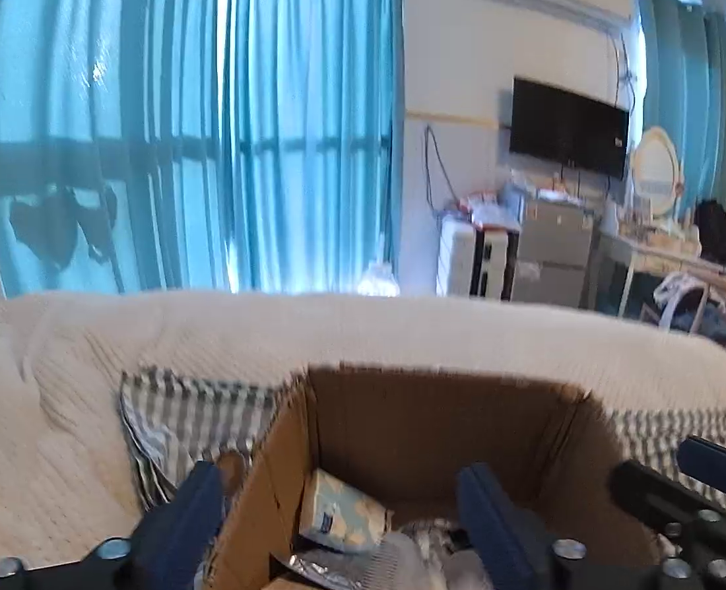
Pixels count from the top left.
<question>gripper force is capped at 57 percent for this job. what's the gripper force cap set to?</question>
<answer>it's capped at 57 percent.</answer>
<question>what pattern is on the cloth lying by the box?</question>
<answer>a checked pattern</answer>
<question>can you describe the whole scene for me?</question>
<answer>it's a bedroom seen from over a bed with a cream cover, where an open box holds a small patterned pack and some other bits. behind the bed there are long blue curtains, a screen on the wall, a small fridge and a dressing table with a mirror. dark gripper parts poke in along the bottom.</answer>
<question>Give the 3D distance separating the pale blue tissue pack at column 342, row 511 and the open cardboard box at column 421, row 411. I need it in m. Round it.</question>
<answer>0.1</answer>
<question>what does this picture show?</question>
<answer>an open cardboard box with a few items inside sits on a bed in a bedroom, with parts of a gripper in the foreground.</answer>
